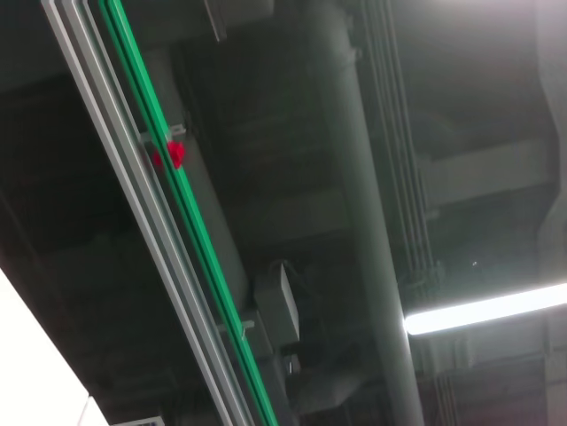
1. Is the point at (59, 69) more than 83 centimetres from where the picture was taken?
Yes.
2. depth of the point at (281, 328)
233.1 centimetres.
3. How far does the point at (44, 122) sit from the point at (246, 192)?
82.4 centimetres.
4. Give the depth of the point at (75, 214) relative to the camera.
214.4 centimetres.
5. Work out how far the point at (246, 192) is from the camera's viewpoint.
230.1 centimetres.
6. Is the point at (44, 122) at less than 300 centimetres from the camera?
Yes.
